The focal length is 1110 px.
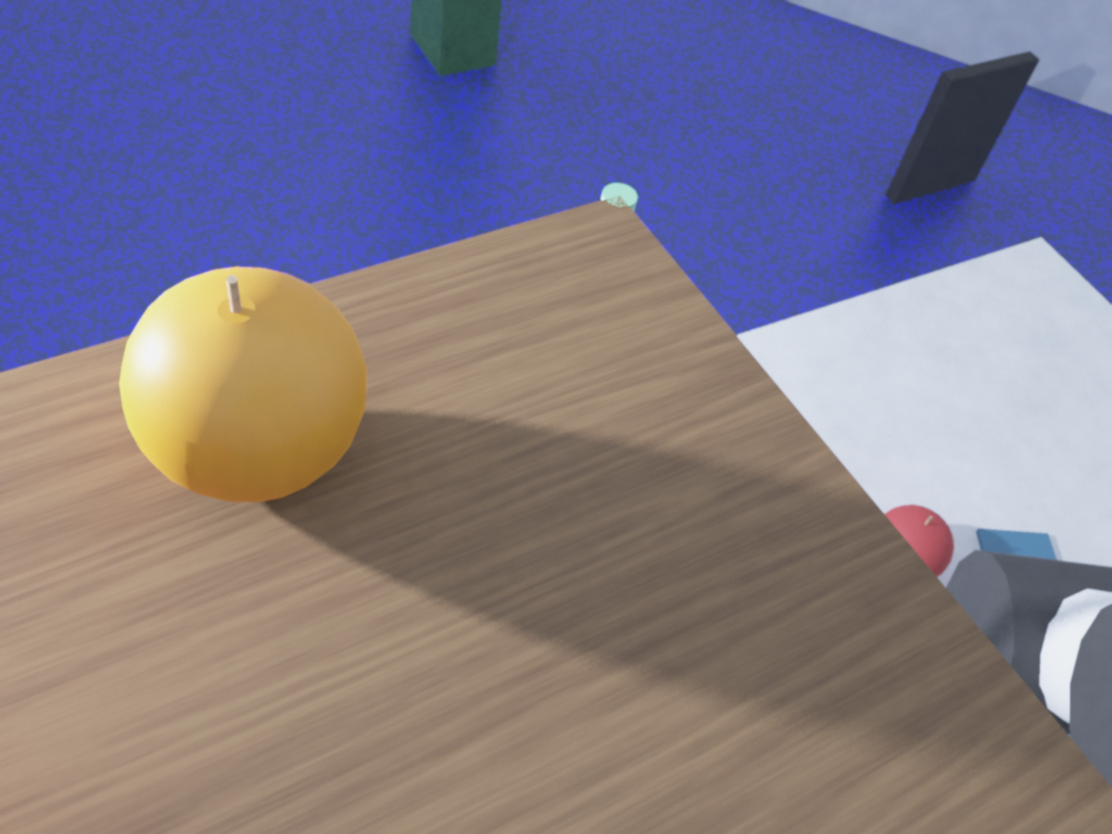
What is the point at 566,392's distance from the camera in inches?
13.15

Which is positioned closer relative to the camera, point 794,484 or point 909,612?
point 909,612

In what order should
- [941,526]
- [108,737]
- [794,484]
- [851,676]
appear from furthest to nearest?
[941,526]
[794,484]
[851,676]
[108,737]

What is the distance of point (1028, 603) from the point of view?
63.8cm

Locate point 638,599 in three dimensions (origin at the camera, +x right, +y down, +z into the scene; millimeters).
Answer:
(22, 48, 293)

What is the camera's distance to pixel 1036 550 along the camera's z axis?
3.083 feet

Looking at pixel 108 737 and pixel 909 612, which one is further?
pixel 909 612

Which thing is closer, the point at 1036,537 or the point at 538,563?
the point at 538,563

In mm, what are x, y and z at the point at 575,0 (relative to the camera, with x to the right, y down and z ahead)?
(54, -1136, 3030)

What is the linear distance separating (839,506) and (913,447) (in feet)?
2.370

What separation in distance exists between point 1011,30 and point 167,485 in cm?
315.8

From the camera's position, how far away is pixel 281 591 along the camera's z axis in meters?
0.282

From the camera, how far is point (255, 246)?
2303mm

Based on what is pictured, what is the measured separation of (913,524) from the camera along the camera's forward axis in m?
0.874

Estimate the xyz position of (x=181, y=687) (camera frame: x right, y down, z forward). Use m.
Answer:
(-0.089, 0.064, 0.263)

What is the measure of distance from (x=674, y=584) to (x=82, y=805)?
151 millimetres

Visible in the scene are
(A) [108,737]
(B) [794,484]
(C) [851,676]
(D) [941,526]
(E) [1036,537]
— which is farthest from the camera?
(E) [1036,537]

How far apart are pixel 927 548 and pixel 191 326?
72.3cm

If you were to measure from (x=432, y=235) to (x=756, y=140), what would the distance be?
88.9cm

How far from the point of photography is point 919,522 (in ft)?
2.872

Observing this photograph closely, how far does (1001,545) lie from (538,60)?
2.193 metres

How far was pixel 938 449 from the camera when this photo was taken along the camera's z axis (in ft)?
3.291

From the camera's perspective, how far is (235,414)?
0.843 feet
